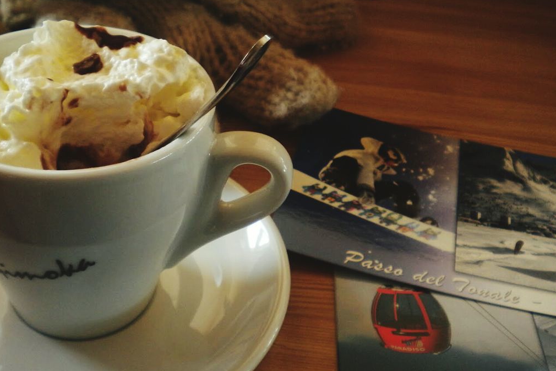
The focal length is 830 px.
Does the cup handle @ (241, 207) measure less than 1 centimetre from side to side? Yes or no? no
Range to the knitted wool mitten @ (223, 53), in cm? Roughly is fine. 40
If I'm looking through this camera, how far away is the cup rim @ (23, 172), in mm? 221
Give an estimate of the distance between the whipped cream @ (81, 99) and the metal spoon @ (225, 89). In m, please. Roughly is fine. 0.04
